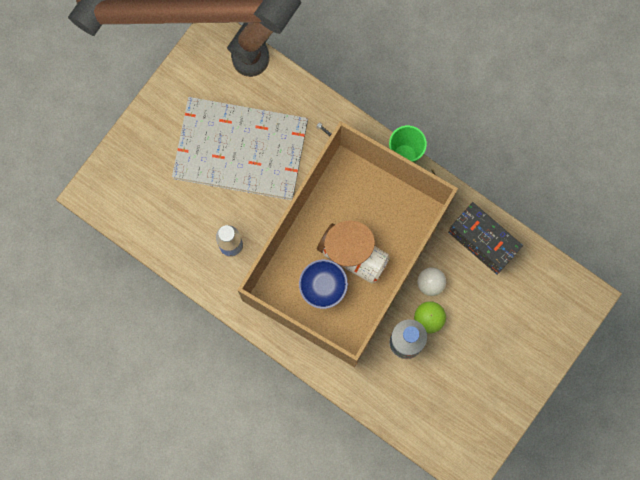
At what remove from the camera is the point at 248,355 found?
3577 millimetres

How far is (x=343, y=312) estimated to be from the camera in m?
2.825

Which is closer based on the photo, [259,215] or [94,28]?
[94,28]

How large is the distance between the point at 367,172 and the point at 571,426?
3.441 ft

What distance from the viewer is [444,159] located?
12.007 ft

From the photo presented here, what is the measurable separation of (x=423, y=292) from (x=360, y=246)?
159 millimetres

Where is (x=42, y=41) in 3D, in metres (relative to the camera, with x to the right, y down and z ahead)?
(-0.726, -0.519, 3.714)

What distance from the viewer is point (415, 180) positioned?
2.800m

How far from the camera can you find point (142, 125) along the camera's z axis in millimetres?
2892

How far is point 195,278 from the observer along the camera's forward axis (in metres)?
2.840

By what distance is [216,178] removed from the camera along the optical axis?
284.9 cm

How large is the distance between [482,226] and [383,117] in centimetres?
96.2

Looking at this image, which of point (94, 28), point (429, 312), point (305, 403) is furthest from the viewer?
point (305, 403)

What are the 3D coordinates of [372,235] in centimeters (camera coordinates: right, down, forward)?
(10.2, -0.9, 277.1)

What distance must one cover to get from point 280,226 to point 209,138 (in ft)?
0.939

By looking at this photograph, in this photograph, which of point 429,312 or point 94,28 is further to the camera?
point 429,312

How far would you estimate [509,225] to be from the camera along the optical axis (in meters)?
2.857
